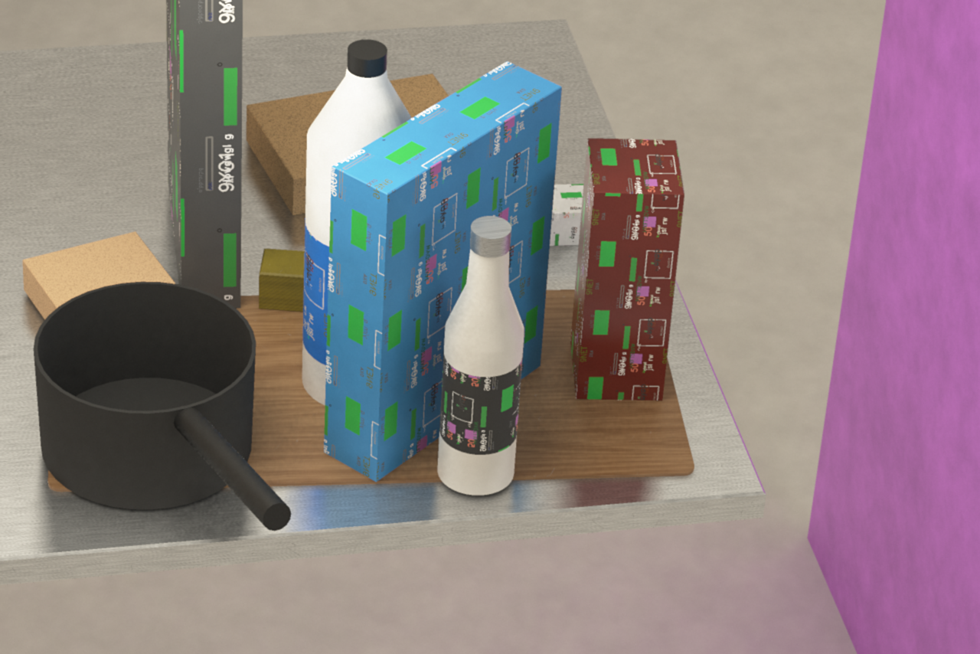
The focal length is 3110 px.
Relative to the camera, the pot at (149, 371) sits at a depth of two hundred fifty centimetres.
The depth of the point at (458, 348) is two hundred thirty-four centimetres.
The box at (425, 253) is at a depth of two hundred thirty-four centimetres.
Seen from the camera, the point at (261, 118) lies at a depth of two hundred seventy-seven centimetres.
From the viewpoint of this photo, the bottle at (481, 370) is two hundred thirty-four centimetres away.
